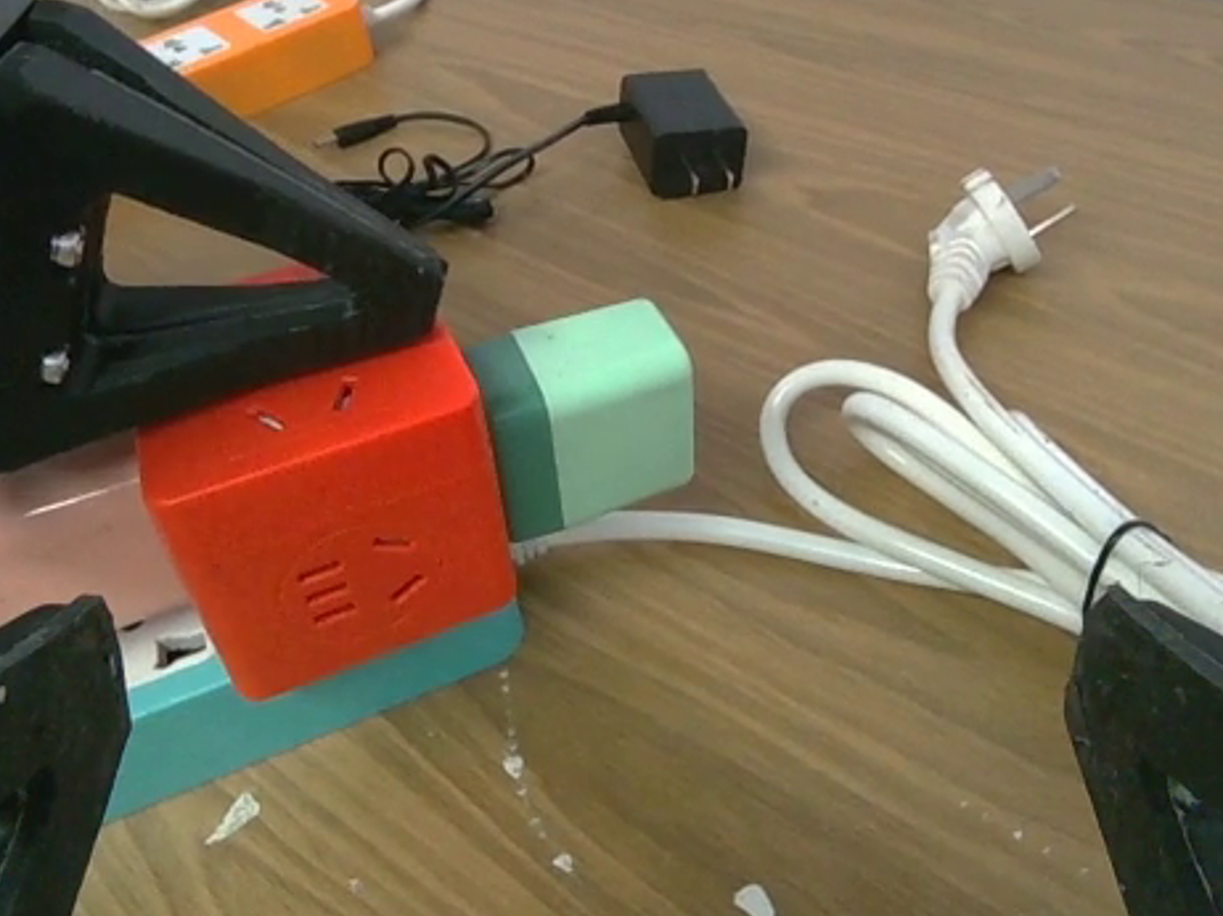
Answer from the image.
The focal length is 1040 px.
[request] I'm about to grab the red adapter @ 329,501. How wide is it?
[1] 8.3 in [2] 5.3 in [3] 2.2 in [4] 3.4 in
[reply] [3]
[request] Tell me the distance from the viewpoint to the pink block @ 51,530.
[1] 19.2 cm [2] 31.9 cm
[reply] [1]
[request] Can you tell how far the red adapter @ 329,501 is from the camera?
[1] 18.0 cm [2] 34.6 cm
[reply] [1]
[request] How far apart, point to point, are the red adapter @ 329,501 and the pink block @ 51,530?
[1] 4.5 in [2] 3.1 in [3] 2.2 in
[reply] [3]
